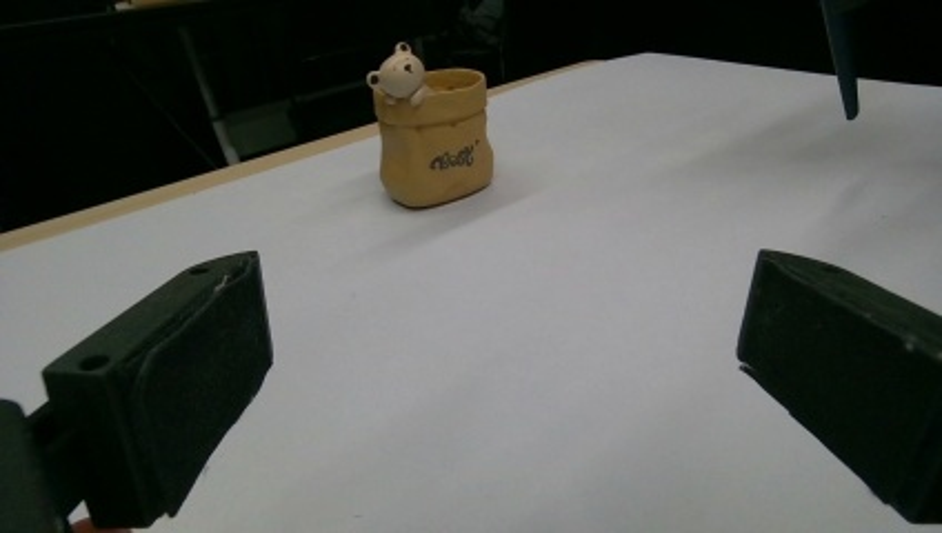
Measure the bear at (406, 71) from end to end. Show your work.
Real size ≈ 2.9 cm
Edges: (384, 94), (419, 59)
Size in the image = √((419 - 384)² + (94 - 59)²) = 49 px
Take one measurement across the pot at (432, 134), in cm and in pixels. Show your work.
Real size ≈ 7.0 cm
Edges: (380, 130), (484, 115)
Size in the image = √((484 - 380)² + (130 - 115)²) = 105 px
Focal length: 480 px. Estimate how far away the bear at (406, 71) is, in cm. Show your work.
Distance = focal length · real size / size in the image = 480 · 2.9 / 49 = 28.4 cm
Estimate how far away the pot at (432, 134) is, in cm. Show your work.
Distance = focal length · real size / size in the image = 480 · 7.0 / 105 = 32.0 cm
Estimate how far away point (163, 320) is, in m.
0.07
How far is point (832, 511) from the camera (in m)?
0.15
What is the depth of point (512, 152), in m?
0.41
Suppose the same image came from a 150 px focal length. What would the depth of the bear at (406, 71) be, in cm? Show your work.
Distance = focal length · real size / size in the image = 150 · 2.9 / 49 = 8.9 cm
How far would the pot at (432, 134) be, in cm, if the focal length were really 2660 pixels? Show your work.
Distance = focal length · real size / size in the image = 2660 · 7.0 / 105 = 177.3 cm
